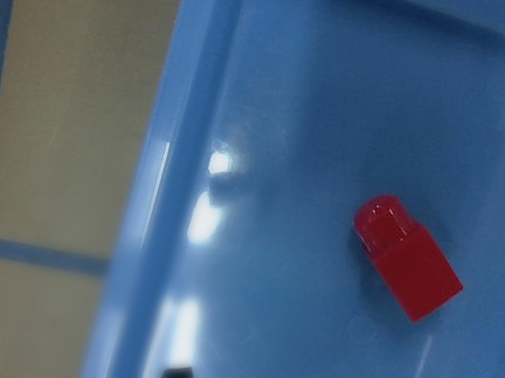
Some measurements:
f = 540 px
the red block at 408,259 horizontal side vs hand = right
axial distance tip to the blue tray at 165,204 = 3.5 inches
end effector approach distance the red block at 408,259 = 3.6 inches
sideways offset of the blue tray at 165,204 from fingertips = left 3.2 inches
